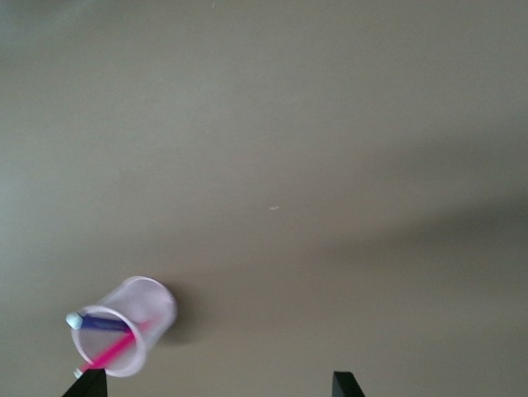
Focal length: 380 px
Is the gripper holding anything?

No, the gripper doesn't appear to be holding anything.

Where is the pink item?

Partly inside the cup

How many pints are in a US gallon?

8 pints

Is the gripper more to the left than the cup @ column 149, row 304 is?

no

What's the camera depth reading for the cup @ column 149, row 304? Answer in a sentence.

The depth is 45.4 cm.

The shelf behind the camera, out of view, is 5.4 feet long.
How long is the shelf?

5.4 feet

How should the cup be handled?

Grip it gently around its side and keep it steady so its contents don't slide out.

